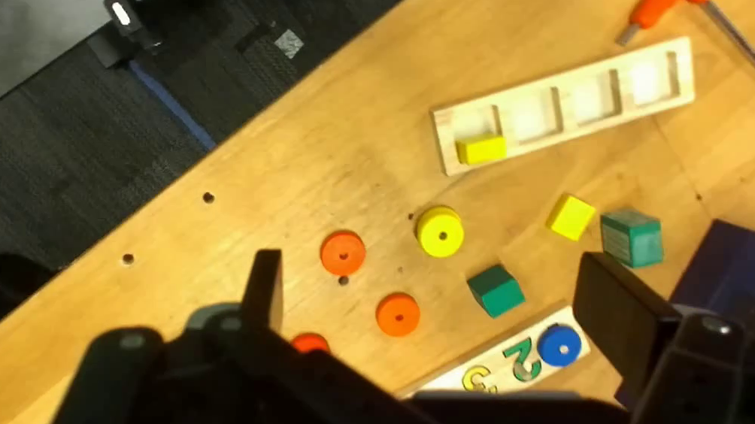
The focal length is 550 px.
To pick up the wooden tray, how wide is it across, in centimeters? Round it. 5cm
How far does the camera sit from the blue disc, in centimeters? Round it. 48cm
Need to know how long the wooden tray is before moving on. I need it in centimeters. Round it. 22cm
